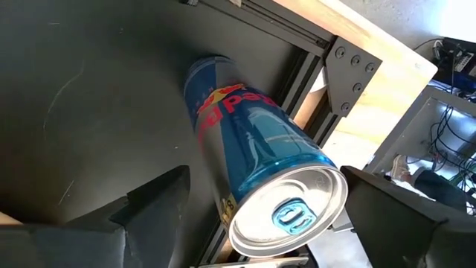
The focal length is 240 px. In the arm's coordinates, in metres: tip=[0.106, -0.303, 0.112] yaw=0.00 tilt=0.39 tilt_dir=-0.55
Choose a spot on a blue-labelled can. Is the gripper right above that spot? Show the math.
Blue-labelled can: pixel (280, 185)
Where the gripper would land: (264, 175)
Gap right in the image ≈ -0.004 m
Gap up in the image ≈ 0.013 m, ignoring height (the point only appears below the landing spot because of the viewpoint)
Image right, in the arm's axes = (cos(yaw), sin(yaw)) = (cos(0.00), sin(0.00)) = (1.000, 0.000)
Image up, in the arm's axes = (-sin(yaw), cos(yaw)) = (0.000, 1.000)
Move = gap right × image right + gap up × image up = -0.004 × (1.000, 0.000) + 0.013 × (0.000, 1.000) = (-0.004, 0.013) m
New position = tip + move = (0.106, -0.303) + (-0.004, 0.013) = (0.102, -0.290) m
Length of the move = √((-0.004)² + 0.013²) = 0.014 m
Lined up (within 0.02 m)? 0.014 < 0.02, so yes
